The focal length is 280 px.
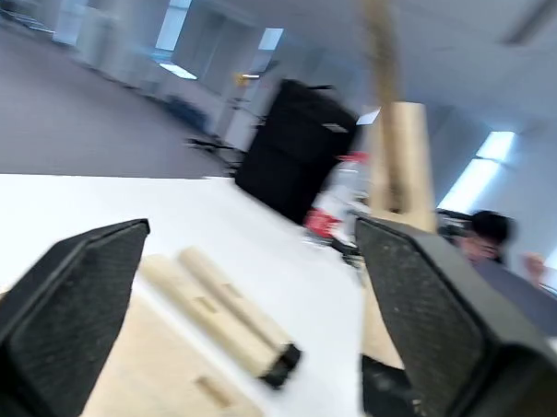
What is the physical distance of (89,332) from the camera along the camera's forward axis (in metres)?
0.066

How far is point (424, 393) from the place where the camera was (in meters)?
0.063

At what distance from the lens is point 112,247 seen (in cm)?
7.6

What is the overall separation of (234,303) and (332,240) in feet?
1.703

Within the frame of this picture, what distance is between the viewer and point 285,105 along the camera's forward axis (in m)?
0.964

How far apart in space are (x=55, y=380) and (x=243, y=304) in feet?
1.109

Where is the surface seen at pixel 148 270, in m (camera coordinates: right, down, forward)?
(-0.174, 0.083, 0.369)

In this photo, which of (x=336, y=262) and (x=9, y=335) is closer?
(x=9, y=335)

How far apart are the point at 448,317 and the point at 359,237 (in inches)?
1.76

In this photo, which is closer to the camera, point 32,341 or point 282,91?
point 32,341

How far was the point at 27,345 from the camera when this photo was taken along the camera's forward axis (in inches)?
1.86

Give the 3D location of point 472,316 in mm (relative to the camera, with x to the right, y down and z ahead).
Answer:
(34, 19, 49)

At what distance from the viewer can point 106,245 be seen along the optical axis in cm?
7.2

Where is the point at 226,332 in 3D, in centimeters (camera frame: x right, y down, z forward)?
(-6.2, 14.8, 32.4)

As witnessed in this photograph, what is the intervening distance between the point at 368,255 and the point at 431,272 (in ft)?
0.100

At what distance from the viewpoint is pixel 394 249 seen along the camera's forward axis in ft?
0.245

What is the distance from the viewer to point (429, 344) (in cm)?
6.1

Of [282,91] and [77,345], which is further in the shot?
[282,91]

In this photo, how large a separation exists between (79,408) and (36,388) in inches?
0.76

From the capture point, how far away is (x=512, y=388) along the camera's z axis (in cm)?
4.5
